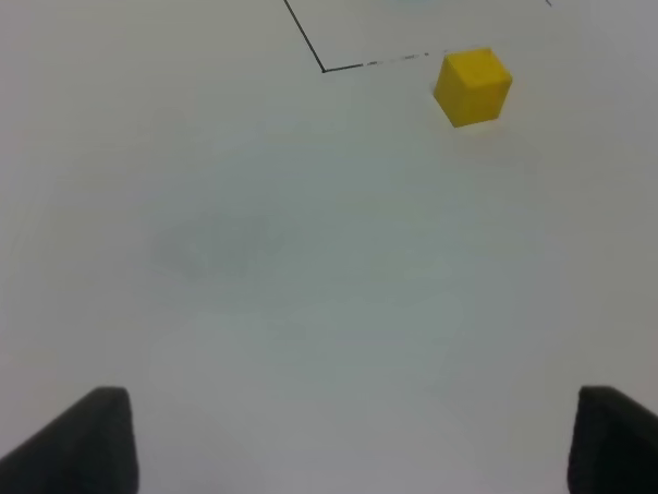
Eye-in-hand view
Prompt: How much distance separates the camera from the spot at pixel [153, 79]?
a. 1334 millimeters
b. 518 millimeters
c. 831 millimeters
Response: b. 518 millimeters

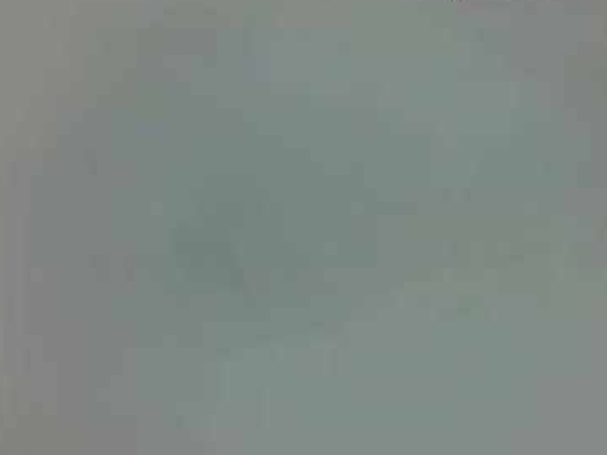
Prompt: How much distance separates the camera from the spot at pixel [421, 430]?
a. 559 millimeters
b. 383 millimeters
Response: b. 383 millimeters

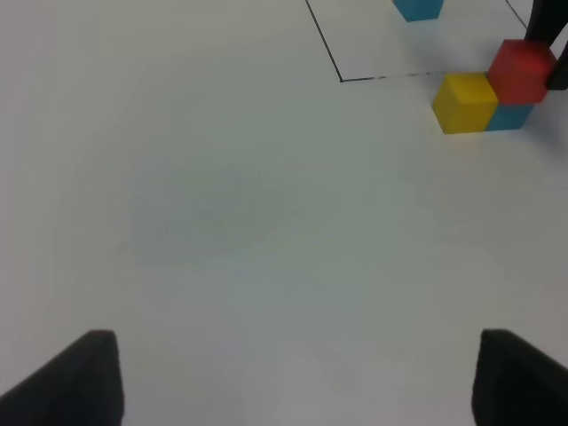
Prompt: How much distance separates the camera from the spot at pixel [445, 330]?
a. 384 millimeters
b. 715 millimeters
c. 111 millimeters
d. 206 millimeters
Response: a. 384 millimeters

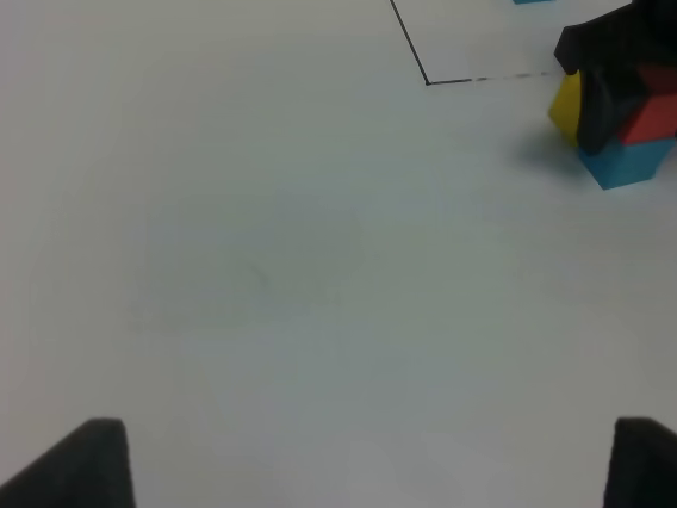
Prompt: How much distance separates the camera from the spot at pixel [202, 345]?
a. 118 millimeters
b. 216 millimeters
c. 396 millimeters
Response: c. 396 millimeters

